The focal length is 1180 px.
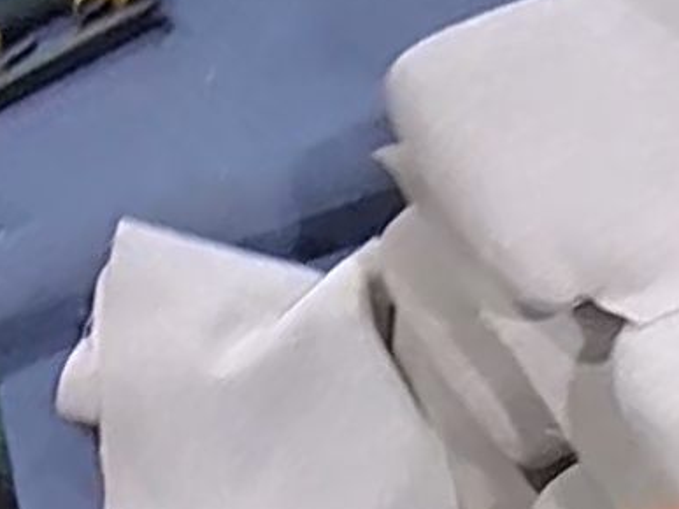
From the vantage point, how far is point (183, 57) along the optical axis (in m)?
0.978

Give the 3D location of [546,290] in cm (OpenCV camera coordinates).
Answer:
(10.6, 1.9, 62.5)

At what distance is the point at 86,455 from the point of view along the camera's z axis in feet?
2.586

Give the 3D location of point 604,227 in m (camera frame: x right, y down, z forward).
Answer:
(0.137, -0.014, 0.635)

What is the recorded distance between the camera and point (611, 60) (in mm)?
689

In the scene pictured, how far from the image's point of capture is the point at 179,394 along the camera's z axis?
2.498 ft

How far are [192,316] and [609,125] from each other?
0.286m

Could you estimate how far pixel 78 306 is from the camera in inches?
31.97

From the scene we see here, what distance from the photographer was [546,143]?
657 mm

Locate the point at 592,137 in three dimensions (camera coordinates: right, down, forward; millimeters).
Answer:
(136, -63, 660)

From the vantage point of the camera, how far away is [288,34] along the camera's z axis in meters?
0.991

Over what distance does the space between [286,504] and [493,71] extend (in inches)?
11.92

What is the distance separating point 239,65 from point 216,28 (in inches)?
1.47

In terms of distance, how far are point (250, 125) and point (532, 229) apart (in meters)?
0.396

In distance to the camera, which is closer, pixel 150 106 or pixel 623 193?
pixel 623 193

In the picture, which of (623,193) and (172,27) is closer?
(623,193)

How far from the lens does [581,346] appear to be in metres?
0.640

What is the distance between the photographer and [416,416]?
0.770 meters

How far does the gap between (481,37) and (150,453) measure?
332mm

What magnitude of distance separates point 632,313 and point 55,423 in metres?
0.394
